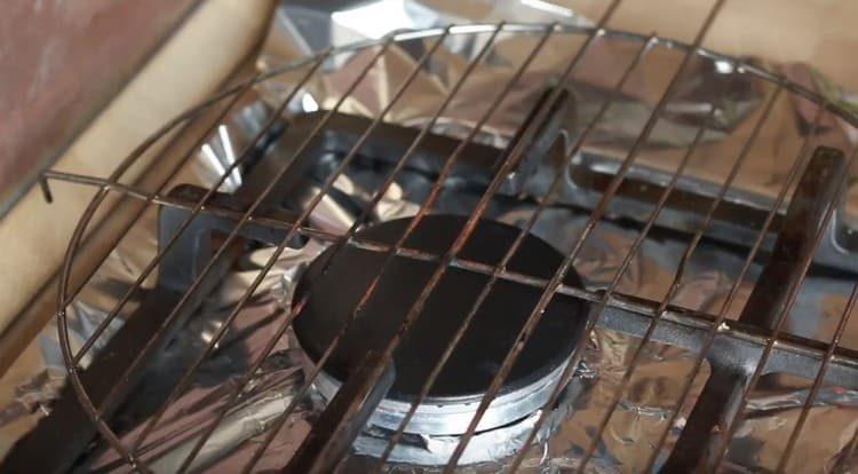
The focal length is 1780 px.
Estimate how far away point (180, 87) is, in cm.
56.6
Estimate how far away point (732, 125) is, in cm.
55.3
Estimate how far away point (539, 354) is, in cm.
45.7
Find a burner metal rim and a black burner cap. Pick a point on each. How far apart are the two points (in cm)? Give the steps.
Burner metal rim: at (454, 408), depth ≈ 44.6 cm
Black burner cap: at (438, 309), depth ≈ 47.0 cm
Gap in the image plane ≈ 2.4 cm
Depth gap = 47.0 - 44.6 = 2.4 cm
Straight-line distance = √(gap in the image plane² + depth gap²) = √(2.4² + 2.4²) = 3.4 cm
